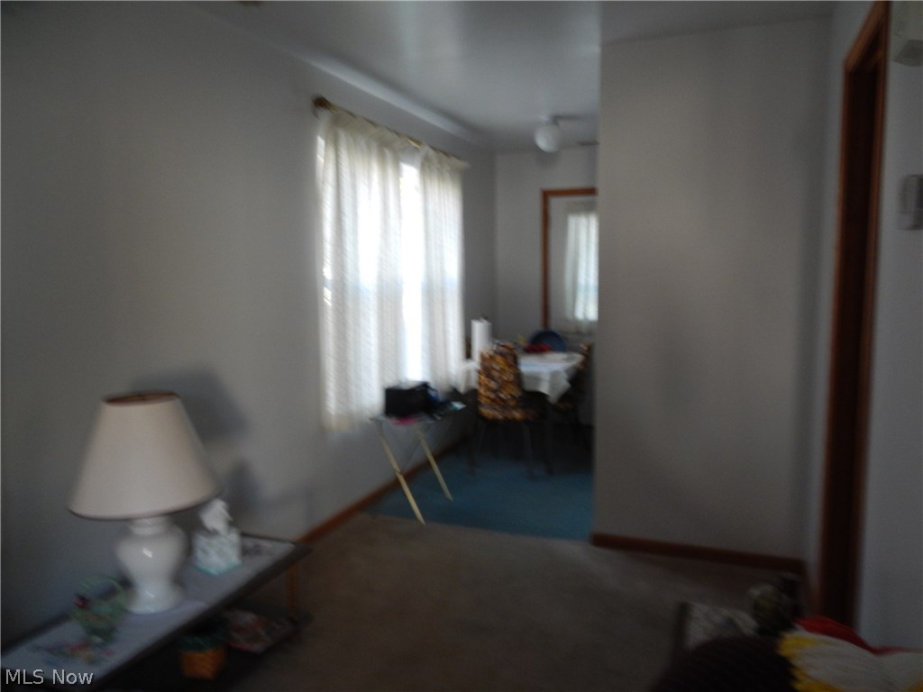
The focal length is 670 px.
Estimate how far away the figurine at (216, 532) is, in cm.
224.5
